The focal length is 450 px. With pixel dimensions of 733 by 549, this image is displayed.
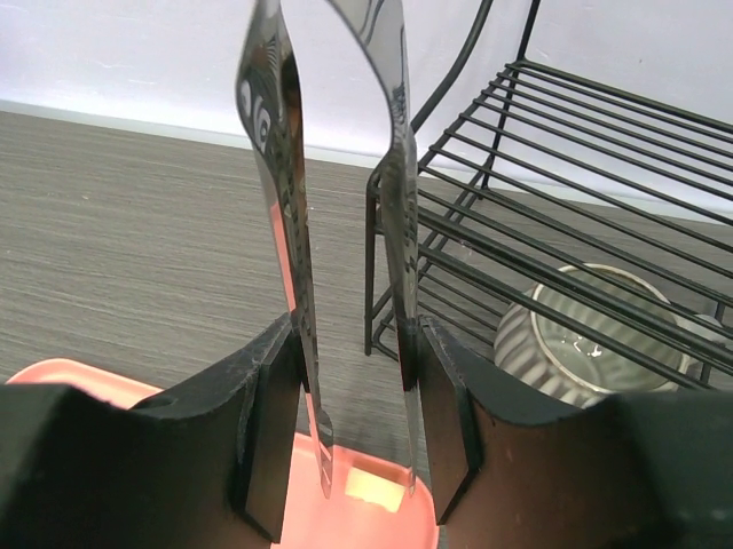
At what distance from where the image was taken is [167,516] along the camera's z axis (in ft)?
0.18

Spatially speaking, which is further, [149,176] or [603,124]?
[149,176]

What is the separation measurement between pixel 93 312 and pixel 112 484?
368 mm

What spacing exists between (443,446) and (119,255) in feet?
1.24

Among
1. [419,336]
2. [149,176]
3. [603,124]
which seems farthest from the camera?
[149,176]

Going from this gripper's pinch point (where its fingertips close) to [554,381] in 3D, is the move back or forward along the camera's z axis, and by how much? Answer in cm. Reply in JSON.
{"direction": "forward", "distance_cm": 8.5}

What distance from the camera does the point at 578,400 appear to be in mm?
230

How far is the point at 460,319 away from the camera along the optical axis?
35.2 centimetres

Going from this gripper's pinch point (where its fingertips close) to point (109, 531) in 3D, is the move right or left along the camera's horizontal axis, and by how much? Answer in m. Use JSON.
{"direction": "left", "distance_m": 0.023}

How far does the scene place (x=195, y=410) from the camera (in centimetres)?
6.9

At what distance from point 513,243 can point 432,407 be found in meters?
0.31

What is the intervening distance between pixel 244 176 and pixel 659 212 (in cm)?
40.3

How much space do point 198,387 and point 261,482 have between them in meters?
0.02

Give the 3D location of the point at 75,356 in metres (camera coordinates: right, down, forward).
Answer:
(-0.221, 0.062, 0.334)

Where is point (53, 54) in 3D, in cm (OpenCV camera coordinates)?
(-34.2, -23.9, 48.2)

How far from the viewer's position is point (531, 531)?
5.7 centimetres

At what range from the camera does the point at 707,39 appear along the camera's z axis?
33.7 cm

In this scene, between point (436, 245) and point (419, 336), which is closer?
point (419, 336)

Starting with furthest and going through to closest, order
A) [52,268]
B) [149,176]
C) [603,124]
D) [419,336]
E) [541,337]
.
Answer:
[149,176] → [52,268] → [603,124] → [541,337] → [419,336]

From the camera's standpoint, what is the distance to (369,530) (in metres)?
0.27

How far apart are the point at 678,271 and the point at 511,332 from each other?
0.713 feet

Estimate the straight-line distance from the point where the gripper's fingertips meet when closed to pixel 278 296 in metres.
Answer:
0.23

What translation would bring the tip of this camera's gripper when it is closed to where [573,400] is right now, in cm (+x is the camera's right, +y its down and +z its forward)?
(10.9, 4.8, 8.2)

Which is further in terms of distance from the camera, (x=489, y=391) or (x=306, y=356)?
(x=306, y=356)

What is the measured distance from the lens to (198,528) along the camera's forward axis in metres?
0.07

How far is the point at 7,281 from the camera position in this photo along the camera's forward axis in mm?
373

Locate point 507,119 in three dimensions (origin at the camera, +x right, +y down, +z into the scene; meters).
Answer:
(0.126, -0.140, 0.404)
